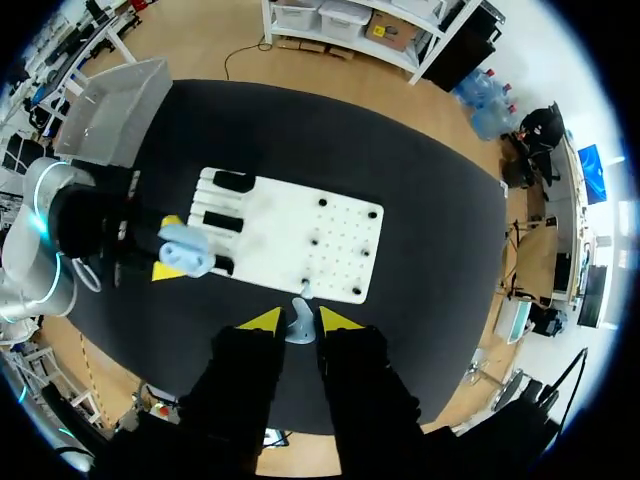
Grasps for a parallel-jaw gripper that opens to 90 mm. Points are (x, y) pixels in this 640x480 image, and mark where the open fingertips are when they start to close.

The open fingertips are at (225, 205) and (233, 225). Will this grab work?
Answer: No

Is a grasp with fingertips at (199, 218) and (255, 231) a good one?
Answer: Yes

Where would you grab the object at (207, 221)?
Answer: [[223, 236], [230, 209]]

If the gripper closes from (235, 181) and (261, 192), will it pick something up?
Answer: No

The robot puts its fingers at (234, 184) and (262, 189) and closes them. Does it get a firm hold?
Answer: No

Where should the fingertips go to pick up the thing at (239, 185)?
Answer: [[232, 199], [240, 170]]

